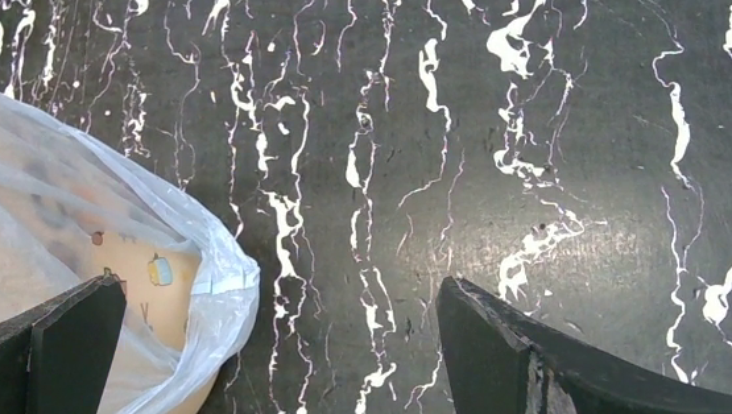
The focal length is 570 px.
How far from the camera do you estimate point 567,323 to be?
13.65 inches

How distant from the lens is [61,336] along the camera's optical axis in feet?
0.349

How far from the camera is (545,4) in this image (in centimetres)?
38.9

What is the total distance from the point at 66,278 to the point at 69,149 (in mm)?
69

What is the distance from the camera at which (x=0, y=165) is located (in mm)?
202

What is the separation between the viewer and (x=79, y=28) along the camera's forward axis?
494 mm

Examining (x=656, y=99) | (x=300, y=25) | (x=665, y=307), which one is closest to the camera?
(x=665, y=307)

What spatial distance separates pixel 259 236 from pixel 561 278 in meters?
0.202

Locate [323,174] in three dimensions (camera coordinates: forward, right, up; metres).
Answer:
(0.406, -0.031, 0.023)

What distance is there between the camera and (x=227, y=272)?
316 mm

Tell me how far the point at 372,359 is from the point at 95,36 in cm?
36.8

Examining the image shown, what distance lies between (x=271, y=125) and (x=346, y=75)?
6.6cm

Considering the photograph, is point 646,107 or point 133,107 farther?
point 133,107

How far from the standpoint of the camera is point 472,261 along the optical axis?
36.8 centimetres

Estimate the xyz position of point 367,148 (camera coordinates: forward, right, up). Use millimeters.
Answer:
(401, 0, 41)

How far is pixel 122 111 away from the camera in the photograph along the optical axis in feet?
1.520

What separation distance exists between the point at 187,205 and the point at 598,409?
277 millimetres

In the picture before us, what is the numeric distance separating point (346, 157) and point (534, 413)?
321 mm

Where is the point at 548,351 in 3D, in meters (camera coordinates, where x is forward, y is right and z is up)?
(0.095, 0.029, -0.023)

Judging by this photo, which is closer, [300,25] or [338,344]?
[338,344]

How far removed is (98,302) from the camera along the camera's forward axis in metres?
0.128

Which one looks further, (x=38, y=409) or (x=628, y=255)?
(x=628, y=255)

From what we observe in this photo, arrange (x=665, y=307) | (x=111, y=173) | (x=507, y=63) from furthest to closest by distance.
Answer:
1. (x=507, y=63)
2. (x=665, y=307)
3. (x=111, y=173)
